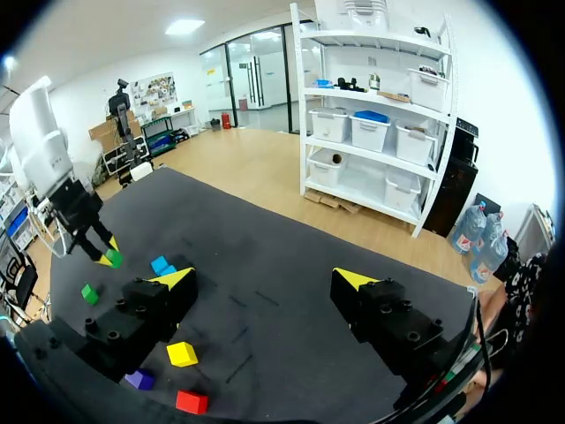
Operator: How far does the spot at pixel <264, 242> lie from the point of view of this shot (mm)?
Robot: 368 millimeters from the camera.
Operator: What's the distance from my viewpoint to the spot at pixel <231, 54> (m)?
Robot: Close to 2.912 meters.
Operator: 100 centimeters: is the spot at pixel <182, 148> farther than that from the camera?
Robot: yes
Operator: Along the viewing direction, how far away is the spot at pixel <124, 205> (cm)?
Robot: The depth is 52.3 centimeters.
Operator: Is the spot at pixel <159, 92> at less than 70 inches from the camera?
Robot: no
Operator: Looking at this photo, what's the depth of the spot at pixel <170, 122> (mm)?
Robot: The depth is 3265 millimeters.
